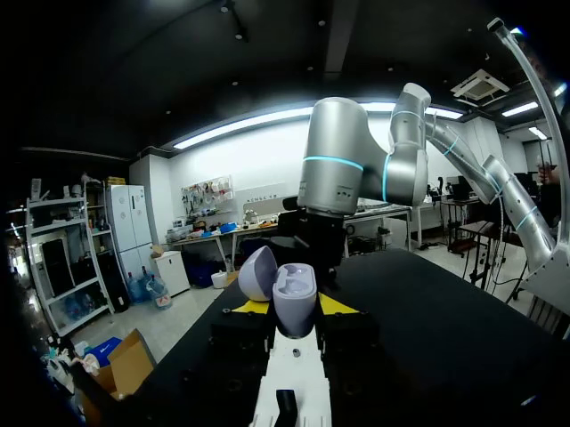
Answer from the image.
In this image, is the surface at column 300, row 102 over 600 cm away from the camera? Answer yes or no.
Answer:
No.
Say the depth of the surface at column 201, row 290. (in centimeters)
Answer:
239.0
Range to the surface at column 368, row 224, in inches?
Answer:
120.7
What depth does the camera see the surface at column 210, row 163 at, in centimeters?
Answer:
318.2
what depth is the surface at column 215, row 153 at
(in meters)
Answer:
3.166
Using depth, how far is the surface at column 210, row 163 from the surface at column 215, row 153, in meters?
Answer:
0.207
